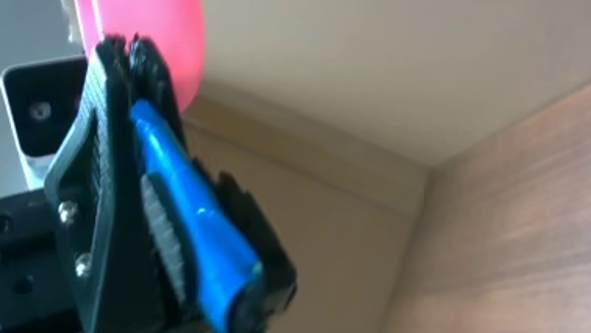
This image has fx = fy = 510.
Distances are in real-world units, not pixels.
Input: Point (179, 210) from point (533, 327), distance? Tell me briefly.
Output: The distance is about 59.2 centimeters.
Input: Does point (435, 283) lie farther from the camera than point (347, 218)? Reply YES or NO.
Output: NO.
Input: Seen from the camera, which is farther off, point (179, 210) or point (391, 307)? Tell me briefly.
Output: Point (391, 307) is more distant.
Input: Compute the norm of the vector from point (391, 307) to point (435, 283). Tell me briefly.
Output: The distance is about 15.5 centimeters.
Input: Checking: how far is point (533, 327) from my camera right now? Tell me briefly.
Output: About 59.0 centimeters from the camera.
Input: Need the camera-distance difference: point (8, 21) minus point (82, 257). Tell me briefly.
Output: Roughly 202.0 centimeters farther from the camera.
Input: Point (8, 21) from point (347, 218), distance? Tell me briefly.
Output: Roughly 195.6 centimeters.
